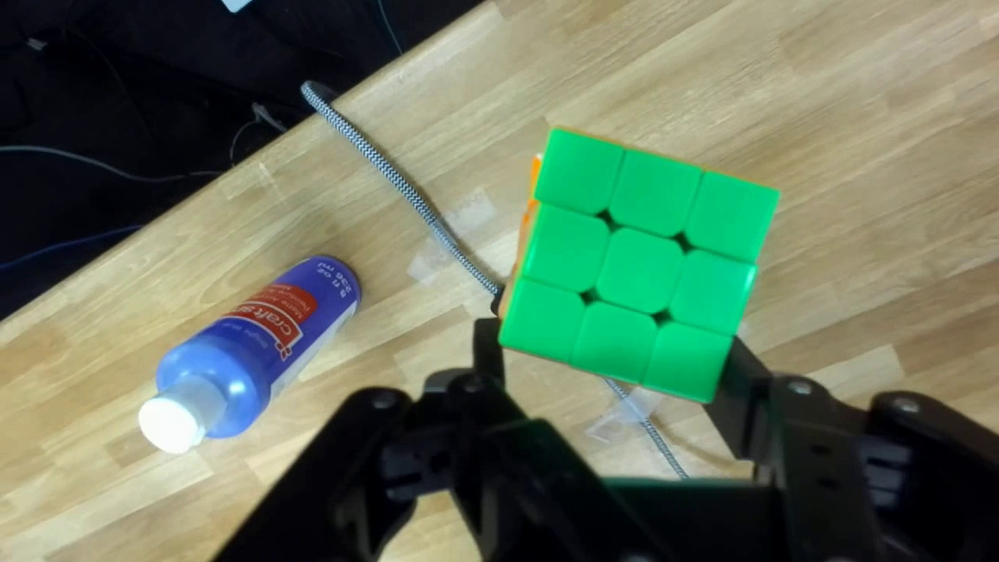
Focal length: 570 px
| the green-topped cube @ (x=640, y=268) grasp width | 0.019 meters |
| camera proximity the green-topped cube @ (x=640, y=268) vs the tabletop @ (x=859, y=196) | the green-topped cube |
